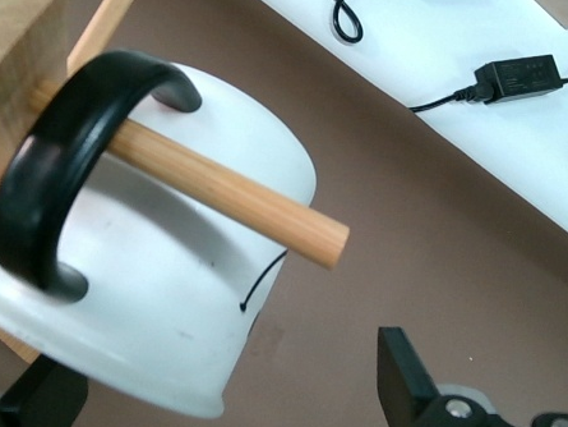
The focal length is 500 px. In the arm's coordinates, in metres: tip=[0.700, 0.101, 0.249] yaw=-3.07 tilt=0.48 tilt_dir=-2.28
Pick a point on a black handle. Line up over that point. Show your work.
Black handle: pixel (55, 157)
Where the gripper would land: (234, 341)
Gap right in the picture: about -0.056 m
Gap up in the picture: about 0.043 m
Picture right, in the arm's axes = (cos(yaw), sin(yaw)) = (cos(-3.07), sin(-3.07)) = (-0.997, -0.072)
Picture up, in the arm's axes = (-sin(yaw), cos(yaw)) = (0.072, -0.997)
Move = gap right * picture right + gap up * picture up = -0.056 * (-0.997, -0.072) + 0.043 * (0.072, -0.997) = (0.059, -0.039) m
Goal = tip + move = (0.700, 0.101) + (0.059, -0.039) = (0.759, 0.062) m
Distance to move = sqrt(0.059^2 + (-0.039)^2) = 0.071 m
Already lined up (within 0.02 m)? 0.071 >= 0.02, so no
